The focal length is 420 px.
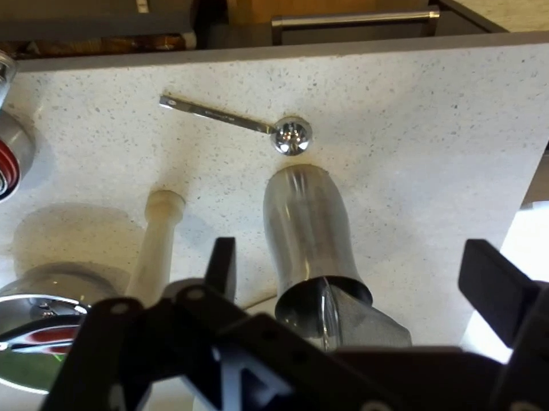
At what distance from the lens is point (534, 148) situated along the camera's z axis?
460mm

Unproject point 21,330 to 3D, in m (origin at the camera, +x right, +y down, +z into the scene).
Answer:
(-0.262, 0.130, 0.431)

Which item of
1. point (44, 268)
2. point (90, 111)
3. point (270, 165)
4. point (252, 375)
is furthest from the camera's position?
point (44, 268)

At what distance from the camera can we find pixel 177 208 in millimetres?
441

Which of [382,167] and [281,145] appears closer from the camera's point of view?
[281,145]

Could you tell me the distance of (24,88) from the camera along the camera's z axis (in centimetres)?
37.4

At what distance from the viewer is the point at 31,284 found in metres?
0.44

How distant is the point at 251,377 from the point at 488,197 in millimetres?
475

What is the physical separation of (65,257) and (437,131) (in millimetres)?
442

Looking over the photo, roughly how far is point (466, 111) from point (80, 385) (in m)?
0.44

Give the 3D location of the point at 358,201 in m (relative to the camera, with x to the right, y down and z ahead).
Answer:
(0.096, -0.004, 0.483)

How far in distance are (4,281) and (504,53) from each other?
60.5 centimetres

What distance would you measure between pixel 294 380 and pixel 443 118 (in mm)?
407

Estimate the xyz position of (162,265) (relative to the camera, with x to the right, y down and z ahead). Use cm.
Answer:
(-9.9, 5.4, 37.1)

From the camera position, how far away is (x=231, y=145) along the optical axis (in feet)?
1.39

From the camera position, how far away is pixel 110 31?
0.39 m

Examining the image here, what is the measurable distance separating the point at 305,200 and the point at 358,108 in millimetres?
108

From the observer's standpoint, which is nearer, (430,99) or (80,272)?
(430,99)

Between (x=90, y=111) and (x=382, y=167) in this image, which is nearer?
(x=90, y=111)

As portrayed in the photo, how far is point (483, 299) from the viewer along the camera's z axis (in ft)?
0.47

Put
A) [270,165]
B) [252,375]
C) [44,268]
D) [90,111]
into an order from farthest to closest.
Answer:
[44,268] → [270,165] → [90,111] → [252,375]

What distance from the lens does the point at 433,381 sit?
87 mm

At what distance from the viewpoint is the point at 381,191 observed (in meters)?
0.48
